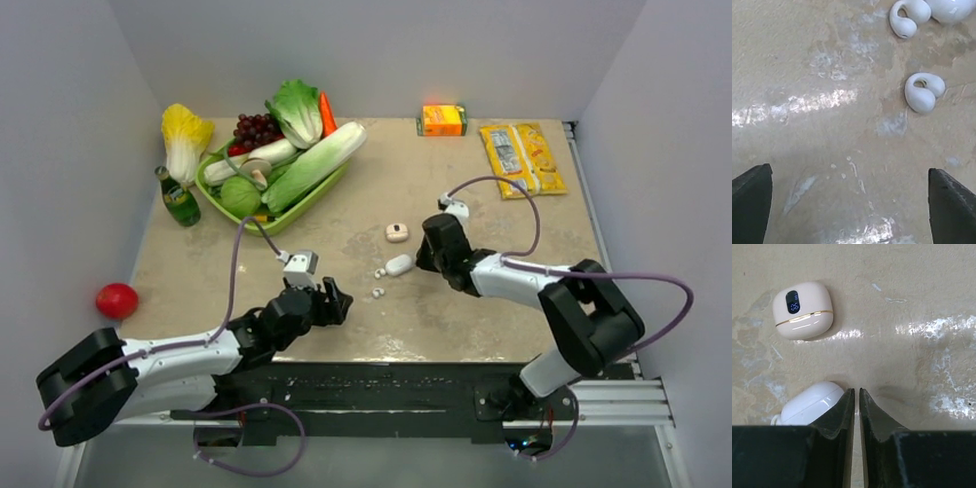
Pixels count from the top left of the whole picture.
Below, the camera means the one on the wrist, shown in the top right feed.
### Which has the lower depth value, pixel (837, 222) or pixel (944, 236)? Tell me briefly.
Pixel (944, 236).

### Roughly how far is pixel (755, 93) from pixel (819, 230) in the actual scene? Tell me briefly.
That's roughly 7.7 cm.

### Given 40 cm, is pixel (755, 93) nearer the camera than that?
Yes.

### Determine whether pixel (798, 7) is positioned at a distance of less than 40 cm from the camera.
Yes.

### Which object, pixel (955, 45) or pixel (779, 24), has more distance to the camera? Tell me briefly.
Pixel (955, 45) is the farther one.

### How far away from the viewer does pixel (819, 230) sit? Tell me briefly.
19.6 cm or so.

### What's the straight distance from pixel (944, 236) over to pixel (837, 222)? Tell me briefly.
They're about 9.4 cm apart.

